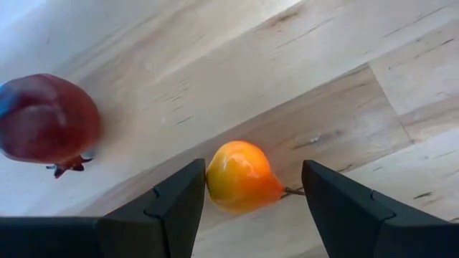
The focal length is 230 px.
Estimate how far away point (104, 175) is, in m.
0.142
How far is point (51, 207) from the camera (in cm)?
15.0
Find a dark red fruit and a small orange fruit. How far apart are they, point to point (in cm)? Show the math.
Dark red fruit: at (46, 117), depth ≈ 11.2 cm
Small orange fruit: at (240, 175), depth ≈ 10.1 cm
Difference across the image ≈ 9.8 cm
Depth difference = 11.2 − 10.1 = 1.1 cm
Distance = √(difference across the image² + depth difference²) = √(9.8² + 1.1²) = 9.9 cm
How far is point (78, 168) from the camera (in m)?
0.132
